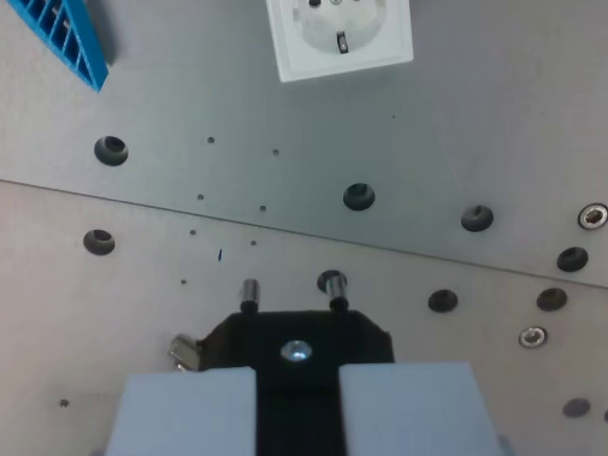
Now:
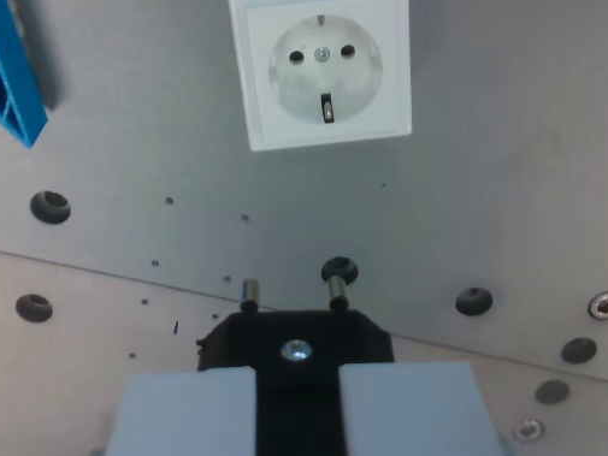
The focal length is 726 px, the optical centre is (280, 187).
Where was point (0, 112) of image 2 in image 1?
[73, 63]
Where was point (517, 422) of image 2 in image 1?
[522, 330]
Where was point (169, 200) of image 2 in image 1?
[210, 139]
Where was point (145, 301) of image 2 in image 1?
[193, 232]
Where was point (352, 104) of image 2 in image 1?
[362, 36]
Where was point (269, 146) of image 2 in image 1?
[295, 76]
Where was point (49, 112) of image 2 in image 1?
[110, 66]
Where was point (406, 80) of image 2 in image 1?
[406, 13]
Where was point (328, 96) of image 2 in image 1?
[342, 34]
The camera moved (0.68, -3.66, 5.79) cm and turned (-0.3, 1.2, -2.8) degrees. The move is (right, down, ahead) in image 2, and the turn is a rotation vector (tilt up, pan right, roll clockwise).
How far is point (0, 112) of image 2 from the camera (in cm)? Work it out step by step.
Same point in image 1: (73, 63)
Lens distortion: small
Corrected for the turn = (73, 63) rotated by (0.3, -1.2, 2.8) degrees = (63, 48)
Parallax in y = 48 - 112 = -64 px
Pixels from centre = 48 - 187 = -139 px
Depth = (focal length * move down - pixels from centre * move ahead) / parallax = (726 * (-3.66) - (-139) * 5.79) / (-64) = (-2657.16 - (-804.81)) / (-64) = -1852.35 / (-64) = 28.9 cm
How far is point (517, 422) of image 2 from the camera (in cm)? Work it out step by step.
Same point in image 1: (522, 330)
Lens distortion: small
Corrected for the turn = (522, 330) rotated by (0.3, -1.2, 2.8) degrees = (498, 336)
Parallax in y = 336 - 422 = -86 px
Pixels from centre = 336 - 187 = 149 px
Depth = (focal length * move down - pixels from centre * move ahead) / parallax = (726 * (-3.66) - 149 * 5.79) / (-86) = (-2657.16 - 862.71) / (-86) = -3519.87 / (-86) = 40.9 cm
